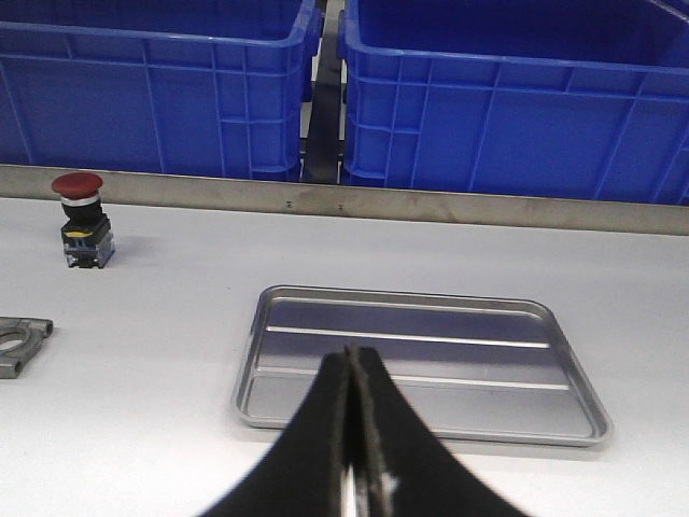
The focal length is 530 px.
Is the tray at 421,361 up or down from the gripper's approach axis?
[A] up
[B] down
B
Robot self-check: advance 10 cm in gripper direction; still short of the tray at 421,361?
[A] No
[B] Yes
B
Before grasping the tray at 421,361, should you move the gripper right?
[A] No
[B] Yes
B
